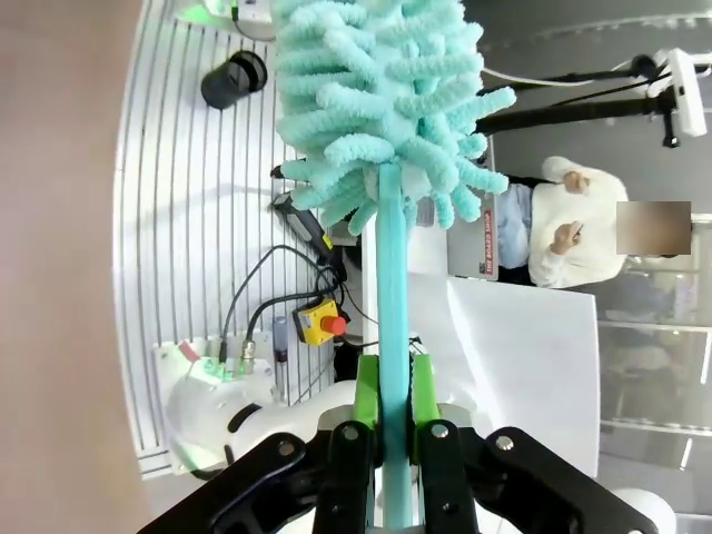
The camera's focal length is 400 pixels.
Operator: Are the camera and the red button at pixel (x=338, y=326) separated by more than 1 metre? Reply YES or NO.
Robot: NO
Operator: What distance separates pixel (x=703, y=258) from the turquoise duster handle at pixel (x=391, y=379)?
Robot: around 2.531 metres
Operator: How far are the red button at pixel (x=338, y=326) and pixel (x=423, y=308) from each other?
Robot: around 0.181 metres
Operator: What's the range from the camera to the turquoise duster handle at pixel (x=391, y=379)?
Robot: around 0.121 metres
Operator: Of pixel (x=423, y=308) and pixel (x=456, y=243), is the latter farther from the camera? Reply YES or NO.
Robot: YES
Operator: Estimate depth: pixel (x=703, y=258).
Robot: around 1.700 metres
